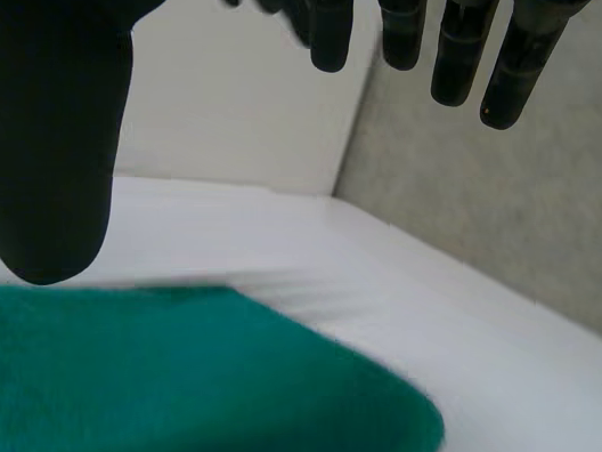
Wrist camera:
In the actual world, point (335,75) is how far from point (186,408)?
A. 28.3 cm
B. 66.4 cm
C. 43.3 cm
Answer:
B
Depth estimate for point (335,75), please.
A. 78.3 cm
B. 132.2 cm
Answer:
A
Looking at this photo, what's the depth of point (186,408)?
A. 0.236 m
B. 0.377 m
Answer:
A
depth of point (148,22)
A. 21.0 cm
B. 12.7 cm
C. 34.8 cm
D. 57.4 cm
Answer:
D
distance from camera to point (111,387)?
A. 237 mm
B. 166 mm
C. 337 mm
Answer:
A
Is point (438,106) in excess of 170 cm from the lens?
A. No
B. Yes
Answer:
A
